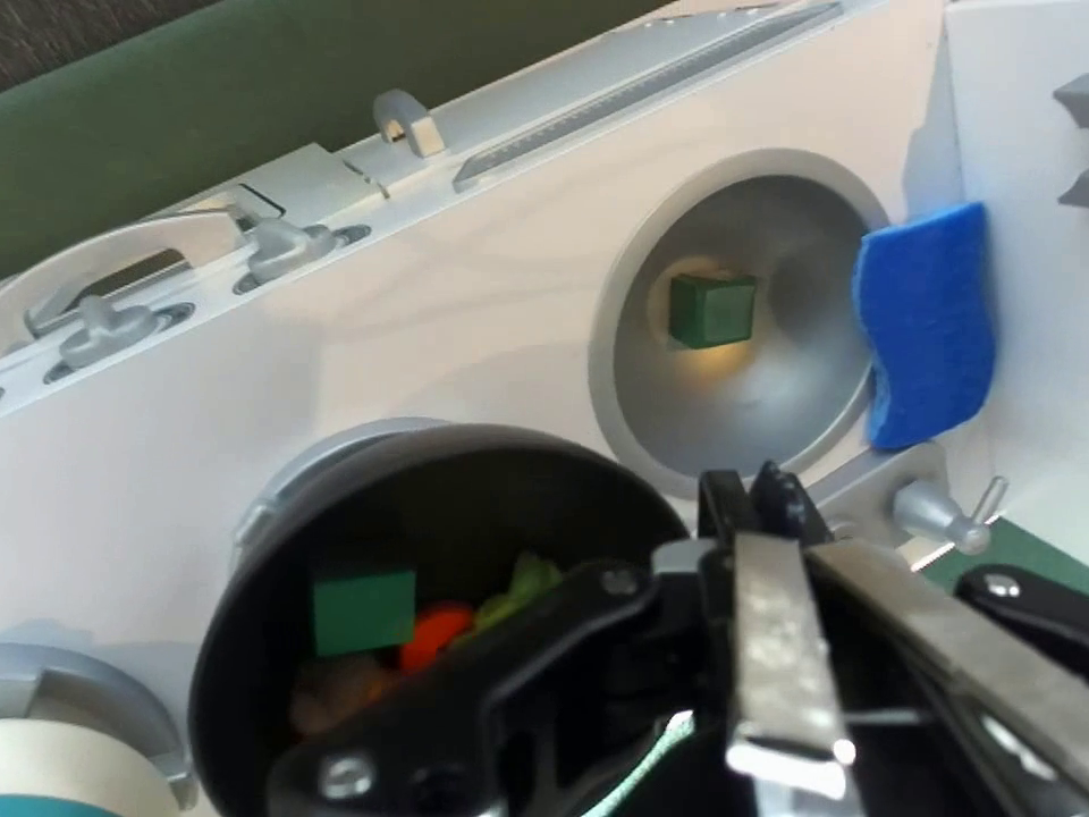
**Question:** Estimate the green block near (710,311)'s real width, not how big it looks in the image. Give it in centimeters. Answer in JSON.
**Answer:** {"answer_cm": 4.3}

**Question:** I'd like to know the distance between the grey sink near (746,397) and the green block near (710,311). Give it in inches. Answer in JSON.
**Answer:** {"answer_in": 2.1}

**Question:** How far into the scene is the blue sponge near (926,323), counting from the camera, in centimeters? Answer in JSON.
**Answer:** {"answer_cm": 38.8}

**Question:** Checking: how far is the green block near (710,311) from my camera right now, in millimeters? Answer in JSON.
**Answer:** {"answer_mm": 408}

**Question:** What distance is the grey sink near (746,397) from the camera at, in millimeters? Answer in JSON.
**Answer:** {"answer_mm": 434}

